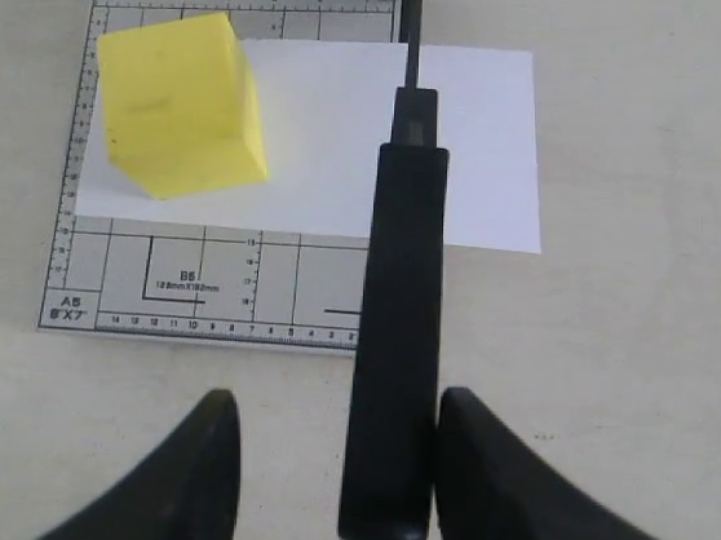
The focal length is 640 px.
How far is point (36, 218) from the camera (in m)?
0.386
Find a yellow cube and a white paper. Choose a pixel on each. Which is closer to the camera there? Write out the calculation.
Yellow cube: at (181, 103), depth ≈ 28.1 cm
White paper: at (472, 149), depth ≈ 33.9 cm
Comparison: 28.1 < 33.9
Answer: yellow cube
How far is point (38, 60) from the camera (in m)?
0.408
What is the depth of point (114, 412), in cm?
35.7
